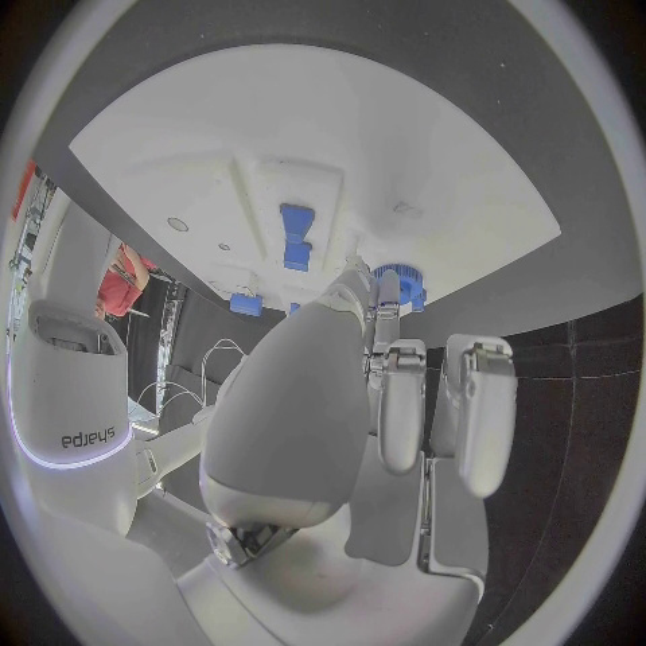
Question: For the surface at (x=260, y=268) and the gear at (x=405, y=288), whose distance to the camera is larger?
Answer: That would be the surface at (x=260, y=268).

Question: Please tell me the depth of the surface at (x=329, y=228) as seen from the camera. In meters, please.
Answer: Estimated at 0.128 meters.

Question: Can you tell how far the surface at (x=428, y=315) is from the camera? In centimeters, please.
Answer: It's 28.4 centimeters away.

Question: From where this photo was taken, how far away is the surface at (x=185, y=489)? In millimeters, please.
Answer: Roughly 960 millimeters.

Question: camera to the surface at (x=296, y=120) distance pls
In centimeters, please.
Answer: I'd say 6.8 centimeters.

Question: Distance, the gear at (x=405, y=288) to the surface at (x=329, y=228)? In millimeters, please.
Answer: Just about 94 millimeters.

